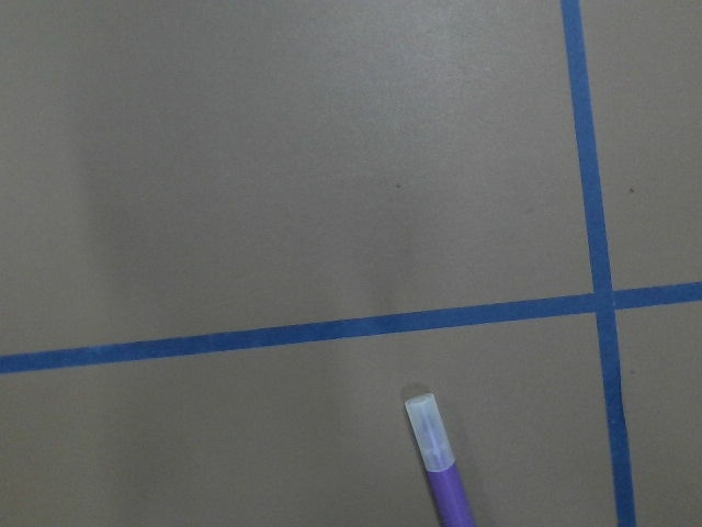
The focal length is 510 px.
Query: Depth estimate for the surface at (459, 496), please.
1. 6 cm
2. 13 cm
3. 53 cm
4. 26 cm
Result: 4
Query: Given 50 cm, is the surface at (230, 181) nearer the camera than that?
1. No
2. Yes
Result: 2
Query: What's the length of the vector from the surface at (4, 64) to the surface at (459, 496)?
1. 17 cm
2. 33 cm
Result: 2
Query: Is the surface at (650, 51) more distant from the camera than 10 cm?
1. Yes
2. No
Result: 1
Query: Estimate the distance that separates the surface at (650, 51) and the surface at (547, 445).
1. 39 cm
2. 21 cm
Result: 2
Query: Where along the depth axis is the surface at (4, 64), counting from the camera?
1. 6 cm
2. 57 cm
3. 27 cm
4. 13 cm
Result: 3
